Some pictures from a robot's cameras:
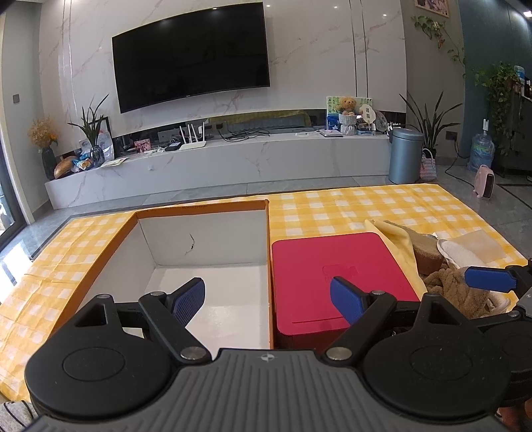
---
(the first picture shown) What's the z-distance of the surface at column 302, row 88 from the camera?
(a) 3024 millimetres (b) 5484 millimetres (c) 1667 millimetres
(c) 1667 millimetres
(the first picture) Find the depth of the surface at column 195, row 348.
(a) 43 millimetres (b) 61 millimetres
(b) 61 millimetres
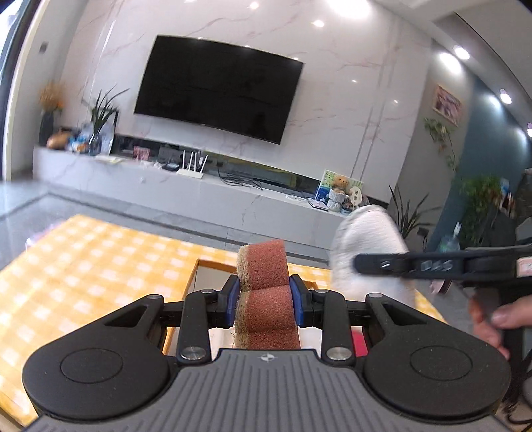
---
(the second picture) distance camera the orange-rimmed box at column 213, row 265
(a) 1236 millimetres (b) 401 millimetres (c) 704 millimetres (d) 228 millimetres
(b) 401 millimetres
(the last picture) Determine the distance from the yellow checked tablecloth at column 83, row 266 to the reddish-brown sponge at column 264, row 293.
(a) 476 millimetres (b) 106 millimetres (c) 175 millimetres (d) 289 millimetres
(a) 476 millimetres
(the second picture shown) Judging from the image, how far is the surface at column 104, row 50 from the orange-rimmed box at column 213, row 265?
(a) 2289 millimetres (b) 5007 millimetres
(a) 2289 millimetres
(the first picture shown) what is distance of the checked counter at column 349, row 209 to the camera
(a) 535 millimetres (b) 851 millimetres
(a) 535 millimetres
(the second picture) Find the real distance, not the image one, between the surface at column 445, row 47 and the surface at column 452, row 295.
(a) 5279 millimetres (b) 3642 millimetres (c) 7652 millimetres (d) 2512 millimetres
(d) 2512 millimetres
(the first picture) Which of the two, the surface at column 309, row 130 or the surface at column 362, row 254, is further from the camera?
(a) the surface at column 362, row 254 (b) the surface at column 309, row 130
(b) the surface at column 309, row 130
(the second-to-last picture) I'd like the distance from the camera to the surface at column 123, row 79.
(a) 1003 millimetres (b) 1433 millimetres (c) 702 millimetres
(b) 1433 millimetres
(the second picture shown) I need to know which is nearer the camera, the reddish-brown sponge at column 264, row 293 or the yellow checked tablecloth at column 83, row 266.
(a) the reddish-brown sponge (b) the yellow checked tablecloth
(a) the reddish-brown sponge
